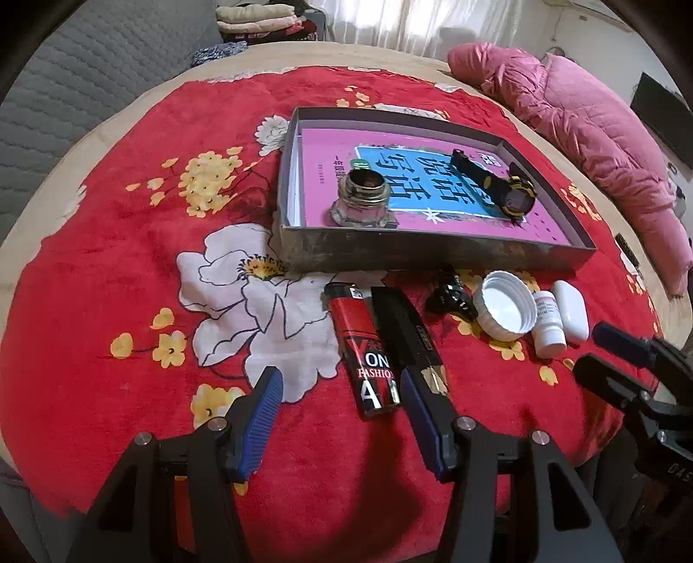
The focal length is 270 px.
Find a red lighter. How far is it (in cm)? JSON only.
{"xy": [366, 351], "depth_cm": 13.6}
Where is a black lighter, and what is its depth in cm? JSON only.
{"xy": [409, 338], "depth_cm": 13.8}
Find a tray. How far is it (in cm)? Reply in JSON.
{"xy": [433, 256], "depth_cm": 16.6}
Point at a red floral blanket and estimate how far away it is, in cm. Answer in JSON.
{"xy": [130, 269], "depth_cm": 14.3}
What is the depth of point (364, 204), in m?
0.163
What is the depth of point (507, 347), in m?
0.156
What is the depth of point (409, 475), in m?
0.109
